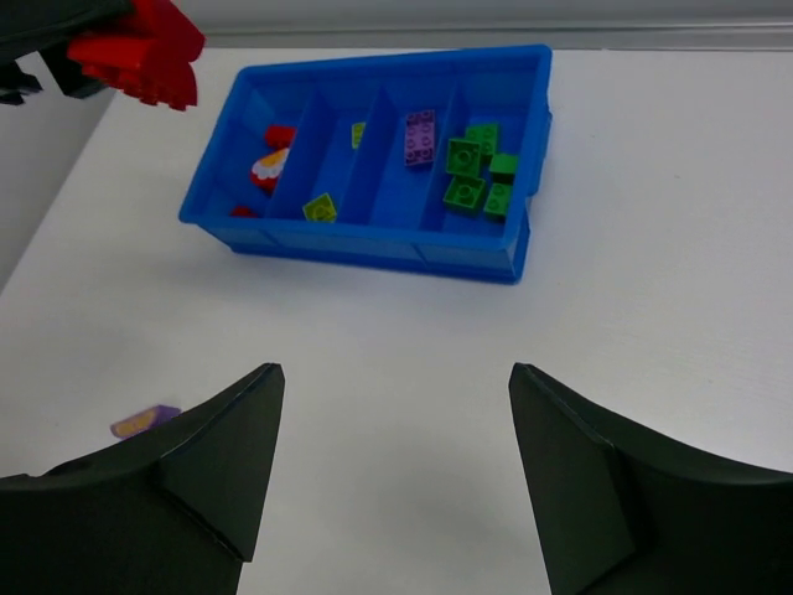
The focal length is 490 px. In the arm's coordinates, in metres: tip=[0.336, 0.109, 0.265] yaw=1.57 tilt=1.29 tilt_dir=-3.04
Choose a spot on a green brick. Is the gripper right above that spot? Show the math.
Green brick: at (464, 160)
Spot straight below the gripper: (517, 463)
Gap right in the image ≈ -0.016 m
Gap up in the image ≈ 0.273 m
Image right, in the arm's axes = (cos(yaw), sin(yaw)) = (cos(1.57), sin(1.57)) = (0.001, 1.000)
Image up, in the arm's axes = (-sin(yaw), cos(yaw)) = (-1.000, 0.001)
Move = gap right × image right + gap up × image up = -0.016 × (0.001, 1.000) + 0.273 × (-1.000, 0.001) = (-0.273, -0.016) m
New position = tip + move = (0.336, 0.109) + (-0.273, -0.016) = (0.063, 0.093) m
Distance to move = √((-0.273)² + (-0.016)²) = 0.273 m
Lined up (within 0.02 m)? 0.273 ≥ 0.02, so no
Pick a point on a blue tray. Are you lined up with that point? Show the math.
Blue tray: at (392, 92)
Spot straight below the gripper: (517, 463)
Gap right in the image ≈ -0.083 m
Gap up in the image ≈ 0.370 m
Image right, in the arm's axes = (cos(yaw), sin(yaw)) = (cos(1.57), sin(1.57)) = (0.001, 1.000)
Image up, in the arm's axes = (-sin(yaw), cos(yaw)) = (-1.000, 0.001)
Move = gap right × image right + gap up × image up = -0.083 × (0.001, 1.000) + 0.370 × (-1.000, 0.001) = (-0.370, -0.083) m
New position = tip + move = (0.336, 0.109) + (-0.370, -0.083) = (-0.034, 0.026) m
Distance to move = √((-0.370)² + (-0.083)²) = 0.379 m
Lined up (within 0.02 m)? 0.379 ≥ 0.02, so no
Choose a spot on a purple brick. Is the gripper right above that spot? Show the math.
Purple brick: at (419, 124)
Spot straight below the gripper: (517, 463)
Gap right in the image ≈ -0.061 m
Gap up in the image ≈ 0.337 m
Image right, in the arm's axes = (cos(yaw), sin(yaw)) = (cos(1.57), sin(1.57)) = (0.001, 1.000)
Image up, in the arm's axes = (-sin(yaw), cos(yaw)) = (-1.000, 0.001)
Move = gap right × image right + gap up × image up = -0.061 × (0.001, 1.000) + 0.337 × (-1.000, 0.001) = (-0.337, -0.061) m
New position = tip + move = (0.336, 0.109) + (-0.337, -0.061) = (-0.001, 0.048) m
Distance to move = √((-0.337)² + (-0.061)²) = 0.342 m
Lined up (within 0.02 m)? 0.342 ≥ 0.02, so no
